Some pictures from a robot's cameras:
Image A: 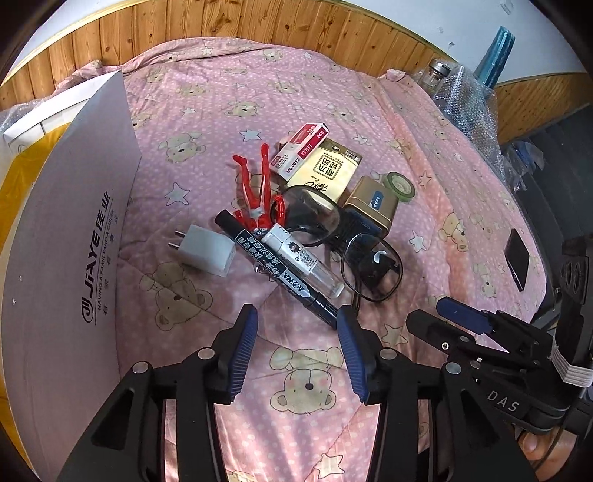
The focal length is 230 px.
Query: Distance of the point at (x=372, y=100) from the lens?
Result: Close to 438 mm.
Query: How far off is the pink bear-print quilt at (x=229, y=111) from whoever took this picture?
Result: Looks like 293 mm.
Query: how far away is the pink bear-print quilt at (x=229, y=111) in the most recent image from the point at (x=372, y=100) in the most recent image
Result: I get 351 mm.
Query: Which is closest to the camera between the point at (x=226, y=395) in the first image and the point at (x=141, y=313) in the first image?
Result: the point at (x=226, y=395) in the first image
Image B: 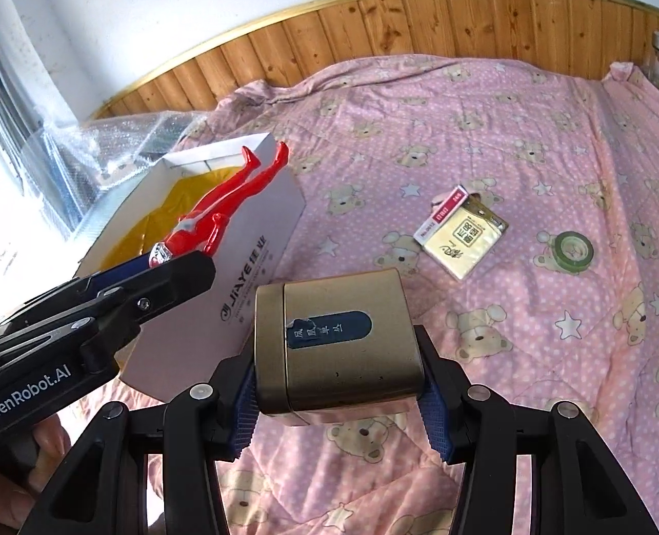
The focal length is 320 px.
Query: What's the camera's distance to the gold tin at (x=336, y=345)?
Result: It's roughly 96 mm from the lens.
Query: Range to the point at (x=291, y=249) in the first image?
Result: The camera is 182 mm from the point at (x=291, y=249) in the first image.
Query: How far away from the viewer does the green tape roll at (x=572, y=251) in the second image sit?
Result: Depth: 259 mm.
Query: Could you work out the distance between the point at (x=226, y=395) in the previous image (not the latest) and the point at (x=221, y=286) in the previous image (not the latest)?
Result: Somewhere around 122 mm.
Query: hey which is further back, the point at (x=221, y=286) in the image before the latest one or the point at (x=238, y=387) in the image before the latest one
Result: The farther one is the point at (x=221, y=286) in the image before the latest one.
